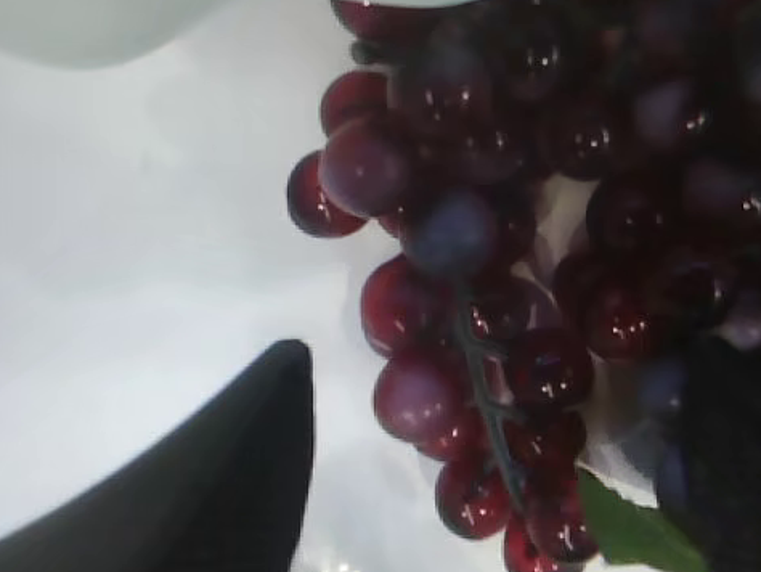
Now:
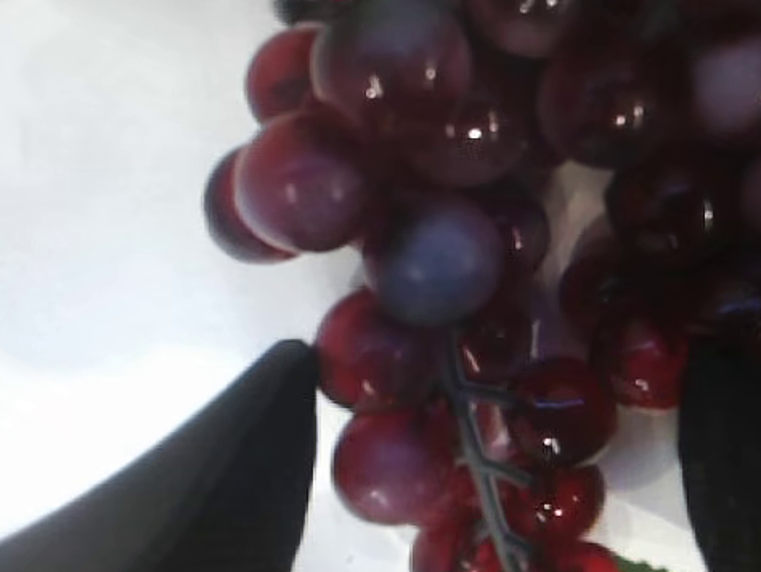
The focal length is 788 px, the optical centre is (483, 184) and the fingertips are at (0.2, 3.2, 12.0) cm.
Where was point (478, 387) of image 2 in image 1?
[485, 344]
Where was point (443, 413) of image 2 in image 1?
[458, 361]
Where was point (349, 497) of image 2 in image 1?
[386, 417]
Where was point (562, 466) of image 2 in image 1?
[553, 408]
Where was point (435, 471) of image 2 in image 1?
[451, 401]
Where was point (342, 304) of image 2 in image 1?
[383, 267]
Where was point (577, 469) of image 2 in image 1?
[565, 413]
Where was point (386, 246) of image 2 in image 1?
[417, 221]
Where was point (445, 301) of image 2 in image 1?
[458, 261]
